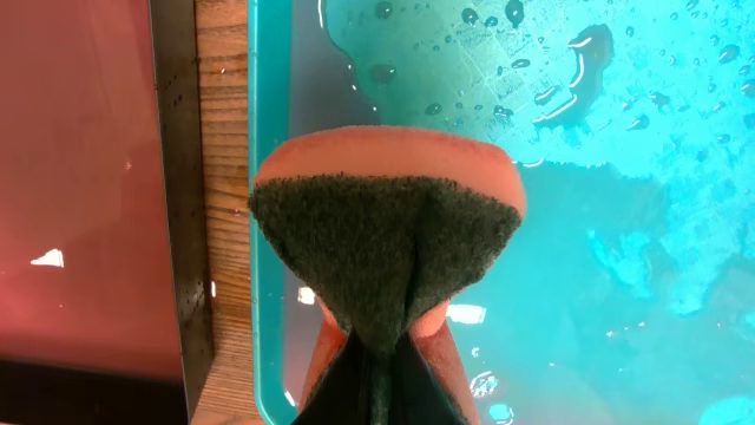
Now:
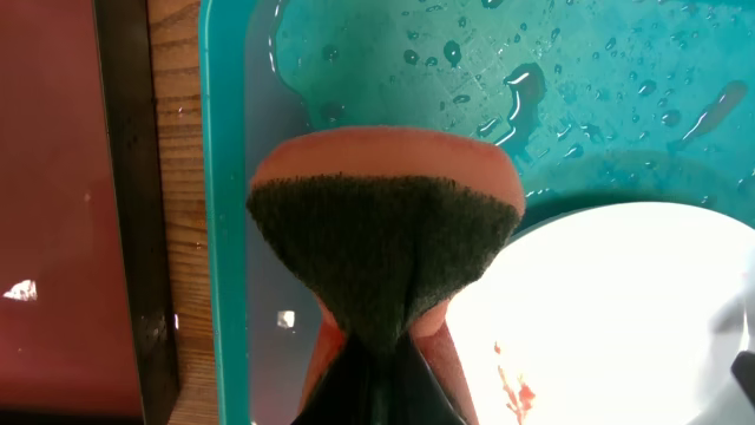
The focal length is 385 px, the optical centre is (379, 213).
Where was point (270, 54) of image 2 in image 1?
[319, 9]
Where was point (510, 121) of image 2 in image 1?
[571, 88]
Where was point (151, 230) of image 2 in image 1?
[192, 195]
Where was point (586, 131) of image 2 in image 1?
[655, 101]
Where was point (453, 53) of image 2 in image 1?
[515, 13]
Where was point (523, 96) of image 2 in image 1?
[588, 61]
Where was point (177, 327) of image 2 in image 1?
[214, 294]
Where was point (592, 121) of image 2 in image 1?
[663, 89]
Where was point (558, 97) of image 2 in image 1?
[627, 63]
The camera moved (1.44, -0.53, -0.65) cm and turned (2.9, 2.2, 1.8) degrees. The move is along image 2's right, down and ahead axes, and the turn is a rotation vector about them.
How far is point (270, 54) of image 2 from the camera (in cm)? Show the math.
Same point in image 1: (319, 9)
Lens distortion: small
With the camera's turn undone = (319, 9) rotated by (-2.9, -2.2, -1.8) degrees = (299, 34)
Disparity in x = 299 − 270 = 29 px
Pixels from centre = 299 − 379 = -80 px
Depth = (focal length × move right − pixels from centre × move ahead) / disparity = (385 × 1.44 − (-80) × (-0.65)) / 29 = (554.4 − 52) / 29 = 502.4 / 29 = 17.3 cm
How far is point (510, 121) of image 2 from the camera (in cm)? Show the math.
Same point in image 1: (571, 88)
Lens distortion: small
With the camera's turn undone = (571, 88) rotated by (-2.9, -2.2, -1.8) degrees = (547, 106)
Disparity in x = 547 − 510 = 37 px
Pixels from centre = 547 − 379 = 168 px
Depth = (focal length × move right − pixels from centre × move ahead) / disparity = (385 × 1.44 − 168 × (-0.65)) / 37 = (554.4 − (-109.2)) / 37 = 663.6 / 37 = 17.9 cm
